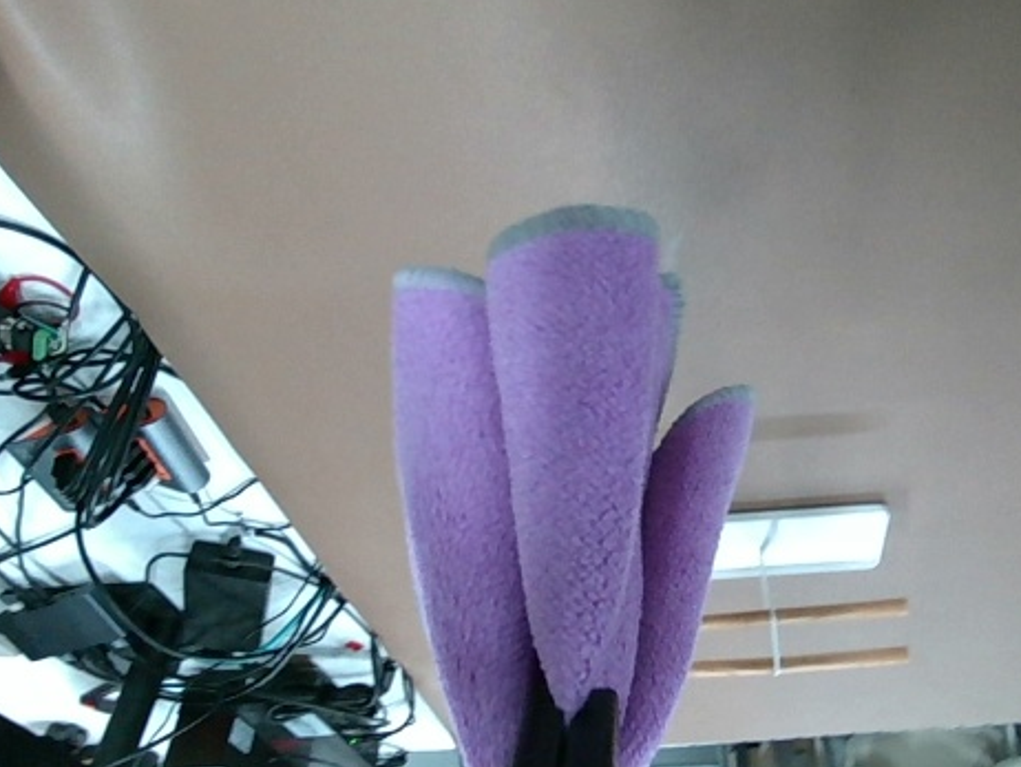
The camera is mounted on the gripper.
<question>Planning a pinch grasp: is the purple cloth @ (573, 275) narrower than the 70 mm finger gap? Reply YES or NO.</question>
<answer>YES</answer>
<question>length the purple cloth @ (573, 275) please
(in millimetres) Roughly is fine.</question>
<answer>90 mm</answer>
